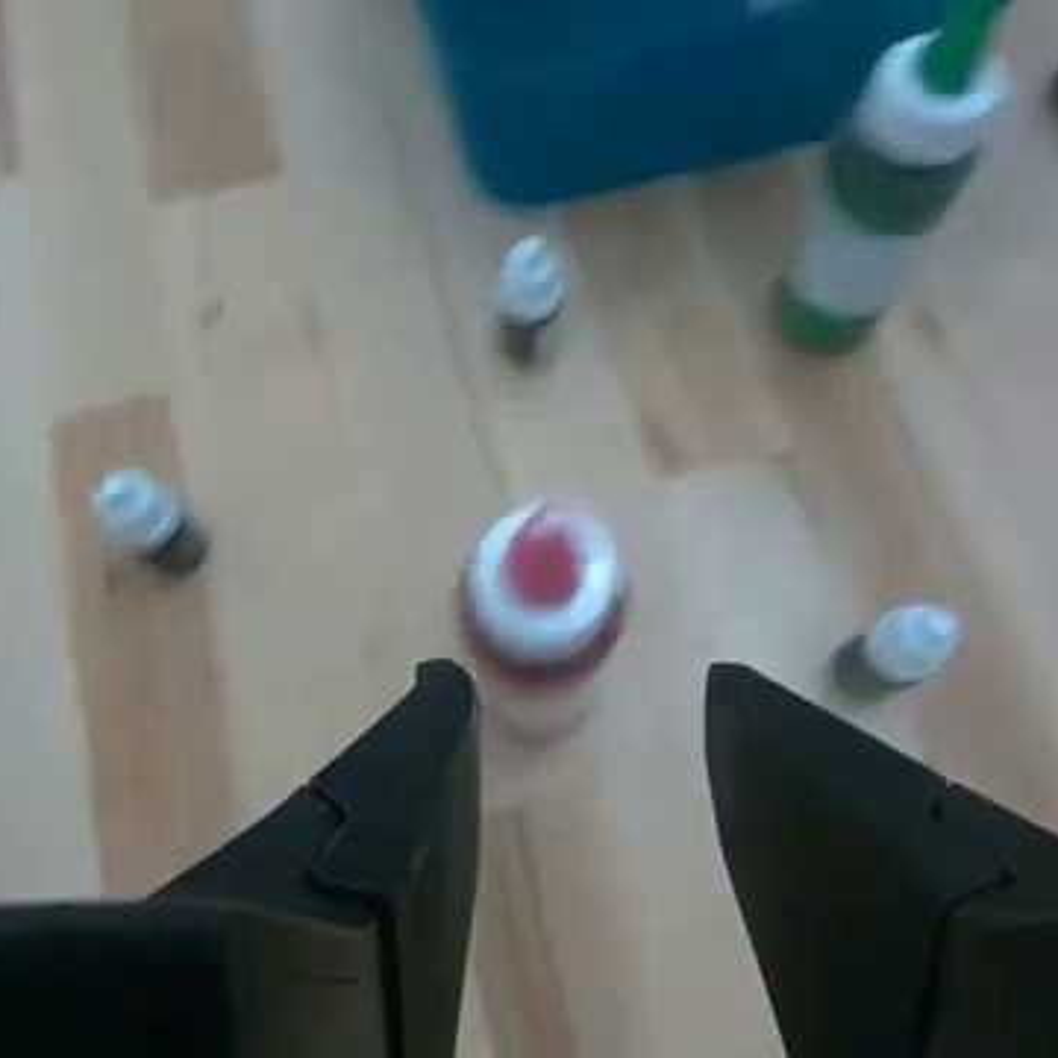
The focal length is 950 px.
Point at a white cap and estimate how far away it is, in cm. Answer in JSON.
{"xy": [915, 636], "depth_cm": 22.7}
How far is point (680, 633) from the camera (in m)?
0.27
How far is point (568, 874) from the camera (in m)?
0.25
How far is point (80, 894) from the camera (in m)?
0.25
